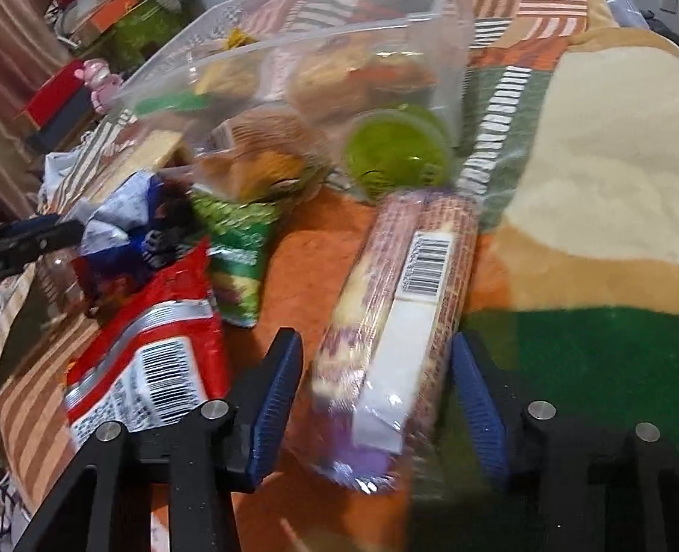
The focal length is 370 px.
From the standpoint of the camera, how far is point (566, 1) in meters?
0.335

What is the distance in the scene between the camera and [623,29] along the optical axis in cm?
18.5

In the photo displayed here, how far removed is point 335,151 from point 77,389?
0.188 metres

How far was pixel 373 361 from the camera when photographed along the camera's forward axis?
10.4 centimetres

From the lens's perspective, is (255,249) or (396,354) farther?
(255,249)

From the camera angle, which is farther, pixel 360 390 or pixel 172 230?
pixel 172 230

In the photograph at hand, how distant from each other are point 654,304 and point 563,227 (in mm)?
55

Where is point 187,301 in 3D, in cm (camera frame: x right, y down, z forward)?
(-5.6, 1.0, 13.0)

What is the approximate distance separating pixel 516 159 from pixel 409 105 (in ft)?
0.203

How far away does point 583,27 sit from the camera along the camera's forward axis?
29.3cm

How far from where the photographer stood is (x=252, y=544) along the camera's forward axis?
0.107 metres

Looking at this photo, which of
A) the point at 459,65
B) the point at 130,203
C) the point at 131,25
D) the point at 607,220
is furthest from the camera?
the point at 131,25

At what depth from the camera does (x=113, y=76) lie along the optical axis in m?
0.891

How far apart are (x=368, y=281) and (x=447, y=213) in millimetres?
42

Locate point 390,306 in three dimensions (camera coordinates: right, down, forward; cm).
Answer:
(1.5, 0.9, 11.3)

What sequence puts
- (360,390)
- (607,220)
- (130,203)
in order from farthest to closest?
(130,203), (607,220), (360,390)

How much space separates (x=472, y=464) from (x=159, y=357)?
0.358 ft

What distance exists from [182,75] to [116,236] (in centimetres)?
11.8

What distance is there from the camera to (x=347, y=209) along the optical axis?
190 mm

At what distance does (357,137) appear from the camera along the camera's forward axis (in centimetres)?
16.2

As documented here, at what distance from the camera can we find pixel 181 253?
6.78 inches

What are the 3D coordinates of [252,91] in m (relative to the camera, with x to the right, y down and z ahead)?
(-0.054, -0.108, 0.198)

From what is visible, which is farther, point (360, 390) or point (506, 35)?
point (506, 35)
